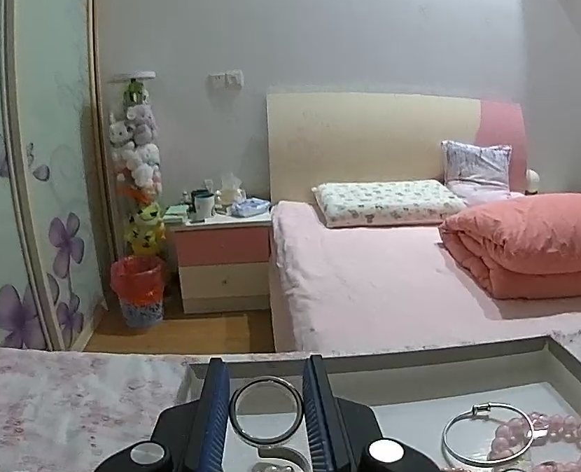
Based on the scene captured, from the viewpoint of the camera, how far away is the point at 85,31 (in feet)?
6.059

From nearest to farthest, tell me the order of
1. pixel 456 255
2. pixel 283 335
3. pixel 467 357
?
pixel 467 357
pixel 283 335
pixel 456 255

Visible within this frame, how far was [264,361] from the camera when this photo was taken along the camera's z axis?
1.084ft

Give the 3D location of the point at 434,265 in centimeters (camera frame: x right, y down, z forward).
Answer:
(49.8, 9.6, 143.7)

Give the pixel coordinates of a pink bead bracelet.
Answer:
(551, 446)

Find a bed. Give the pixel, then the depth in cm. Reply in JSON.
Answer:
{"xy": [380, 276], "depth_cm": 134.8}

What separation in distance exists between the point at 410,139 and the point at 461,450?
209.5cm

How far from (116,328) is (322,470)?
2.050 metres

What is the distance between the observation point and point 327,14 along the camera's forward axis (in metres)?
2.054

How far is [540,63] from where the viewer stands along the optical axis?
219.2cm

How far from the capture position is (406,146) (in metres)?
2.189

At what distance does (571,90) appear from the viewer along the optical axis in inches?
88.43

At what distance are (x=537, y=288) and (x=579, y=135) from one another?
185.8cm

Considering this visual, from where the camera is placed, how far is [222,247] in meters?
1.971

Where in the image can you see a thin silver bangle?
[266,411]

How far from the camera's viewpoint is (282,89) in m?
2.140

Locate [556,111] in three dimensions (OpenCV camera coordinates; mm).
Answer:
(1681, -801, 2271)

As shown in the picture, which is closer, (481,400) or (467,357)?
(481,400)

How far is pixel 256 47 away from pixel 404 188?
1.029 m

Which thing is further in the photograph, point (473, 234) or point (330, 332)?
point (473, 234)
